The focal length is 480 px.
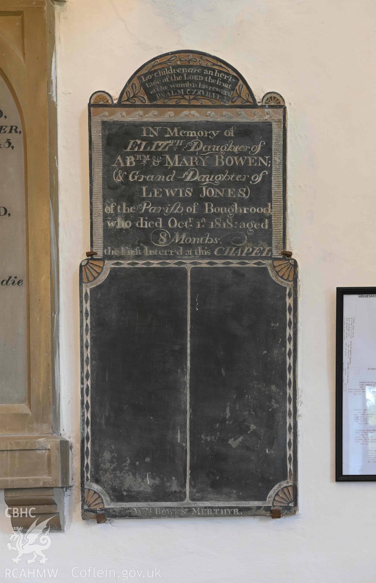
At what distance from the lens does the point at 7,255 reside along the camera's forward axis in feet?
6.82

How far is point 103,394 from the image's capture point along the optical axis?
6.86ft

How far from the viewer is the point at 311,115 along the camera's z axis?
2.21 m

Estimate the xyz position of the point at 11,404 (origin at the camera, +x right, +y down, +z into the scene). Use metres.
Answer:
(-0.74, 0.48, 2.04)

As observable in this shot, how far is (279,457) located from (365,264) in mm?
949

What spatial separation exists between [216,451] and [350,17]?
2.06m

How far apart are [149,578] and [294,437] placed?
0.87m

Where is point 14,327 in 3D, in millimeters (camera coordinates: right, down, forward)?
(-743, 156, 2064)

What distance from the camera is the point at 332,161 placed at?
2.21 m

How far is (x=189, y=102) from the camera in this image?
7.11ft

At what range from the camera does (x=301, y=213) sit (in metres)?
2.20

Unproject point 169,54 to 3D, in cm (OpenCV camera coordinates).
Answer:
(-8, -106, 216)

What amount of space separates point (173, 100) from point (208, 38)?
1.11ft

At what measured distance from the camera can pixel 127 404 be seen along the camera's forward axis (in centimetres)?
208

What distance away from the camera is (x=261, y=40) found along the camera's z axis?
87.0 inches

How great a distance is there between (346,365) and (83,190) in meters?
1.42

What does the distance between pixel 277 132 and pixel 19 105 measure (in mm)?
1136

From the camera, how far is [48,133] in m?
2.07
